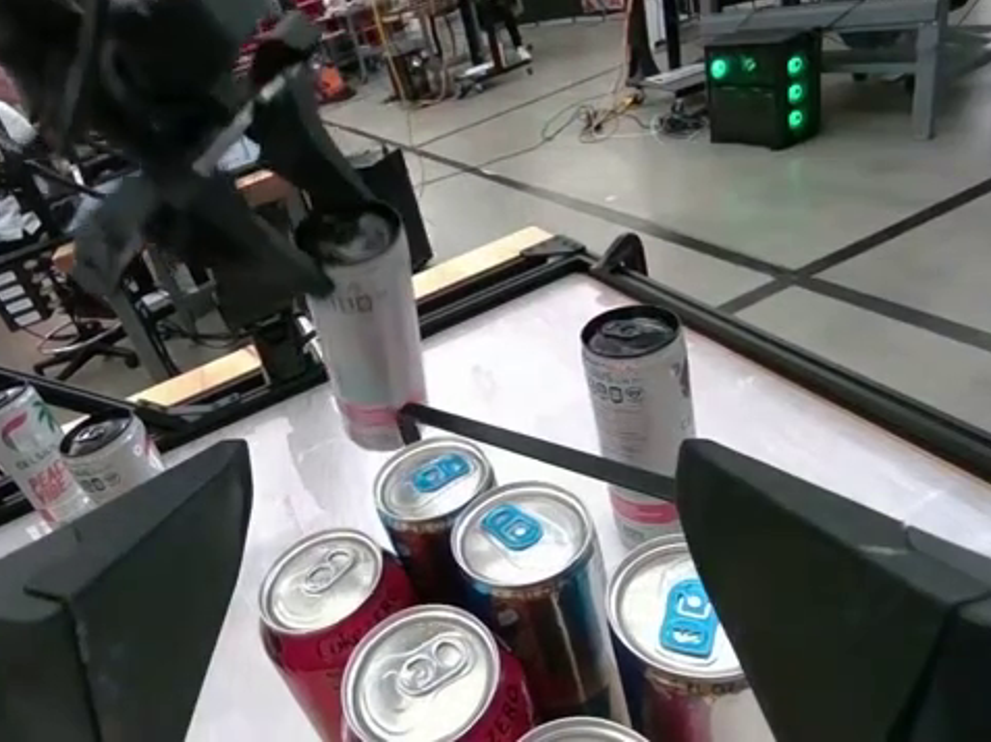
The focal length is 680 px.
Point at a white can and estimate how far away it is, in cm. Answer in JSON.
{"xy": [366, 316], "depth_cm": 32.8}
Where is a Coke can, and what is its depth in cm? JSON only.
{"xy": [337, 585], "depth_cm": 26.7}
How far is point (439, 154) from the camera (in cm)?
451.2
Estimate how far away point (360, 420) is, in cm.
35.8
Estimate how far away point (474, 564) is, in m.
0.242
